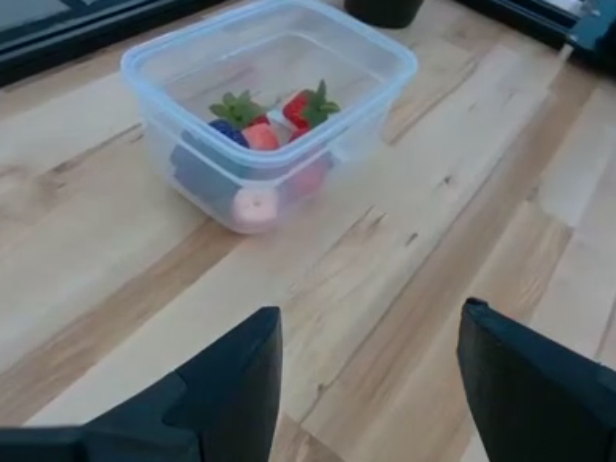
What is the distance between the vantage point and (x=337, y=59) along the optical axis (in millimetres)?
387

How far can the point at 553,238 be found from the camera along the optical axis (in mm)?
382

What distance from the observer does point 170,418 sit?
6.1 cm

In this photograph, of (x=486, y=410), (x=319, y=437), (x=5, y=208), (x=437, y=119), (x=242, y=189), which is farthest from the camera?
(x=437, y=119)

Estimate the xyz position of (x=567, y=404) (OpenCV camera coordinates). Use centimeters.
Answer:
(3.3, 2.2, 6.4)

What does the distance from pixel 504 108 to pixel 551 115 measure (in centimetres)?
5.1

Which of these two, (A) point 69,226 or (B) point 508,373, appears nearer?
(B) point 508,373

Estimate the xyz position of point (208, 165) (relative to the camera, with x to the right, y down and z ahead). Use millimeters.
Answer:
(-54, -35, 283)

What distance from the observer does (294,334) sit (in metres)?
0.290

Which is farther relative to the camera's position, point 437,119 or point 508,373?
point 437,119

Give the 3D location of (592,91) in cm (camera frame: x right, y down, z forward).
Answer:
(30.9, -15.1, 54.9)

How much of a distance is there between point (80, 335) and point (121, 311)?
0.077 ft

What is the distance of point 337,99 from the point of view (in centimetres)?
40.4

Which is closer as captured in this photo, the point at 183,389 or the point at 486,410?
the point at 183,389

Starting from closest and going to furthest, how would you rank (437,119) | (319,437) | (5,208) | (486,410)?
(486,410)
(319,437)
(5,208)
(437,119)

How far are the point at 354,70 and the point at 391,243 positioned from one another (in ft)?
0.437

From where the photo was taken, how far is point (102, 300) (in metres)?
0.282

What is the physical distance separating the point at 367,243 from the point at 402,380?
98 mm

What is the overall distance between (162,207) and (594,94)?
0.474 metres

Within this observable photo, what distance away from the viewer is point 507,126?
47.4cm

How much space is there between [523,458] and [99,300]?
25.2cm

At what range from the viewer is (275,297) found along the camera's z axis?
0.304 meters

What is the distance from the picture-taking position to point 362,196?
376 millimetres
